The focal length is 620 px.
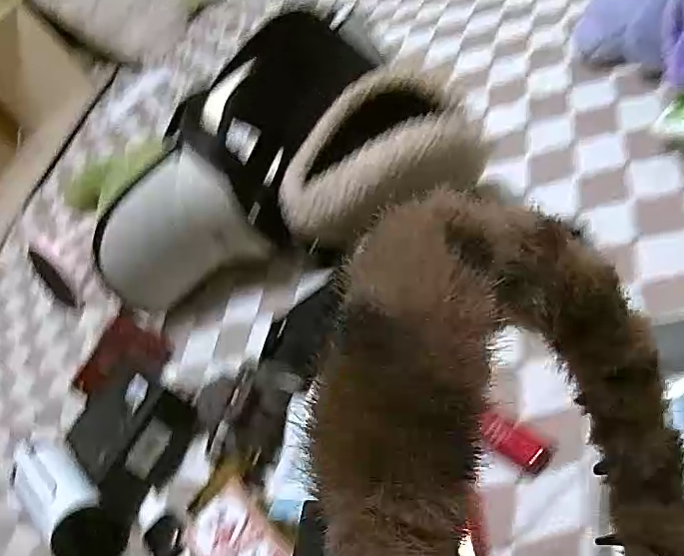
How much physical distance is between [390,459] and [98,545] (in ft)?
1.405

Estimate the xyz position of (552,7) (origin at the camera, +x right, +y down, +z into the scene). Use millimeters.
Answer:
(219, -298, 592)

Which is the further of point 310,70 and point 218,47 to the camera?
point 218,47

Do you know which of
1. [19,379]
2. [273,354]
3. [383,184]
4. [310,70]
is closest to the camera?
[383,184]

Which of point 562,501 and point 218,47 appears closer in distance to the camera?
point 562,501

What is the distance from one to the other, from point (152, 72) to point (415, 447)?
3.652 ft

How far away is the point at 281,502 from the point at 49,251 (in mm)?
441

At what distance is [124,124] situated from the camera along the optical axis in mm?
952

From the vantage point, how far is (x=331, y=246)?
0.508m

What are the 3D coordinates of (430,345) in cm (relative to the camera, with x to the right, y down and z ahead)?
(1.3, 1.0, 8.7)

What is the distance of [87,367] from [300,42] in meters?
0.347

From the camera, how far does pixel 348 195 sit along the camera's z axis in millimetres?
411

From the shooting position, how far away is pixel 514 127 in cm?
50.0

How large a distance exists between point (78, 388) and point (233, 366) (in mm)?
150

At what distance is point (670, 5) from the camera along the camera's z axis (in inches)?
14.91

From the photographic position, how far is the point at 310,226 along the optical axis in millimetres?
442

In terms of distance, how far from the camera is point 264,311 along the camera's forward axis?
52.5cm

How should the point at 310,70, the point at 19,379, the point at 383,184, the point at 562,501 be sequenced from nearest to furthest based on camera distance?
the point at 562,501
the point at 383,184
the point at 310,70
the point at 19,379

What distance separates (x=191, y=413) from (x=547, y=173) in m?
0.327

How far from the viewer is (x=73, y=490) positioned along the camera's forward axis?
42.1 centimetres

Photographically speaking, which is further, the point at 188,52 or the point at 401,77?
the point at 188,52

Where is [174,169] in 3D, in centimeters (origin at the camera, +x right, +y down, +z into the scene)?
(-13.4, -8.9, 47.9)

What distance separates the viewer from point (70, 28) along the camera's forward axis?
41.15 inches
